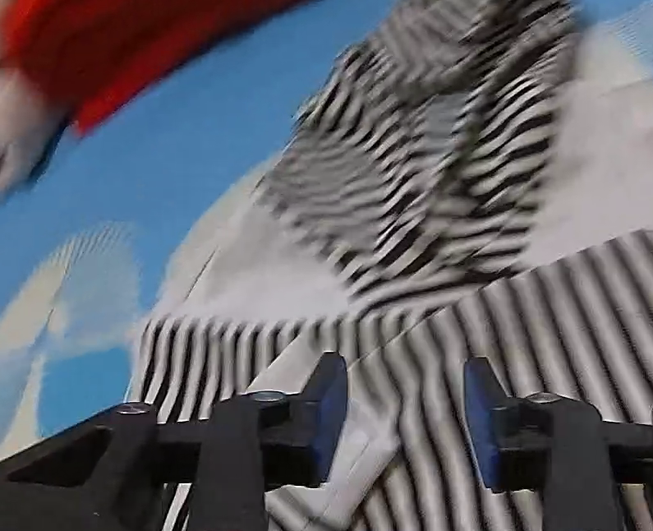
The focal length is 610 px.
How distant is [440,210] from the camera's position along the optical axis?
38.3 cm

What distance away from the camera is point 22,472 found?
0.076 meters

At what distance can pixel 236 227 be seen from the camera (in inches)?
19.74

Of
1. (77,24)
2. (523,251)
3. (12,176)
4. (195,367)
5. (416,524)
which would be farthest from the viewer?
(12,176)

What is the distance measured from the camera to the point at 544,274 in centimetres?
32.2

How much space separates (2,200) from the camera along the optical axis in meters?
0.890

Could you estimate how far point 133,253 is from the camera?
593mm

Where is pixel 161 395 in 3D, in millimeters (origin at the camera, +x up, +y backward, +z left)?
(-93, -426, 120)

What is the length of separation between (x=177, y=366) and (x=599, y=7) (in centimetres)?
43.9

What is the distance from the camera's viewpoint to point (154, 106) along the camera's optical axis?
76.3 cm

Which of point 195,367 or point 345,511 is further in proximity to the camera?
point 195,367

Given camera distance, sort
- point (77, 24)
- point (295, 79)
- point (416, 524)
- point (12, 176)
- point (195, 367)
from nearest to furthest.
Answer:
1. point (416, 524)
2. point (195, 367)
3. point (295, 79)
4. point (77, 24)
5. point (12, 176)

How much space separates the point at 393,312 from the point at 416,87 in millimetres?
186

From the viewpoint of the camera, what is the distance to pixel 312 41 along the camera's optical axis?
65.0cm

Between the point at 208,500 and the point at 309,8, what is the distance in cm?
72.1

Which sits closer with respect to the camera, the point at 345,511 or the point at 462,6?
the point at 345,511

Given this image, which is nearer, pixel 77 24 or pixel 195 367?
pixel 195 367

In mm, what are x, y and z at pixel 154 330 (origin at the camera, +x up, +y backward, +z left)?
(-52, -477, 137)

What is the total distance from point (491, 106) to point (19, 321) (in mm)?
562

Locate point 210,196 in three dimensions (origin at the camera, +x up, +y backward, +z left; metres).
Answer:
(0.065, -0.577, 0.111)

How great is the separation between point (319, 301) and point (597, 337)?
18.1cm

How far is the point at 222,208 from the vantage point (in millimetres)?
554

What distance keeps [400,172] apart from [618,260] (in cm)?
17.1
